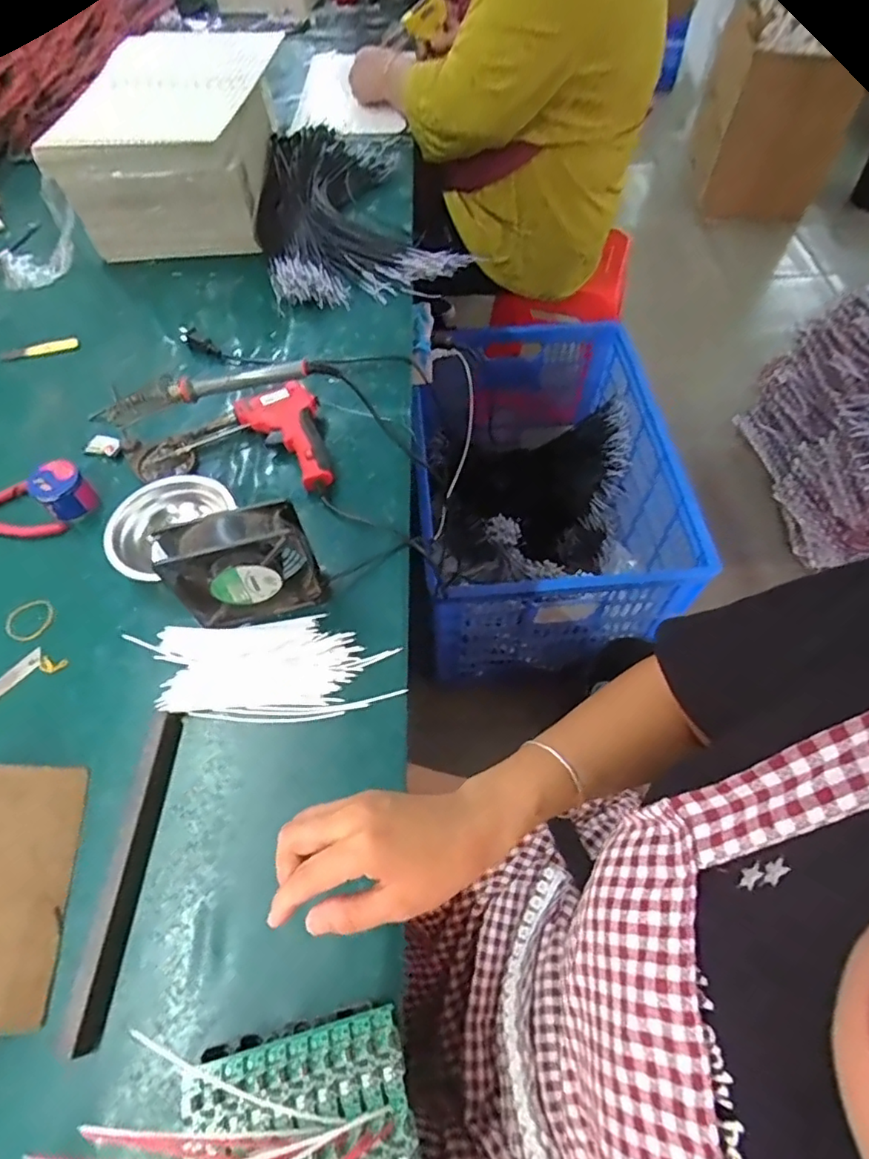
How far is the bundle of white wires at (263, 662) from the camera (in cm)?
54.8
